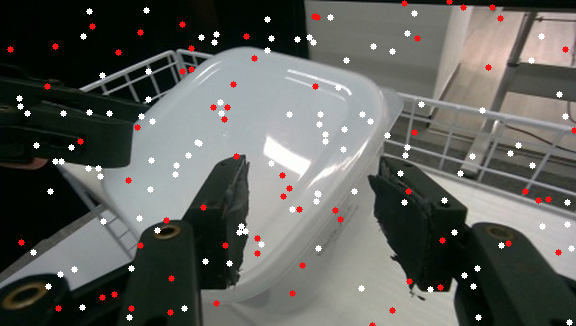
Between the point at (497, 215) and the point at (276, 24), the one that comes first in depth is the point at (497, 215).
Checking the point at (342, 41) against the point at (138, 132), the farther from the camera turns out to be the point at (342, 41).
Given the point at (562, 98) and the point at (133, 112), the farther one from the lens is the point at (562, 98).
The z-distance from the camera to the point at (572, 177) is 127 cm.
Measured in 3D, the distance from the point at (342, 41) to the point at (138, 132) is 161 cm.
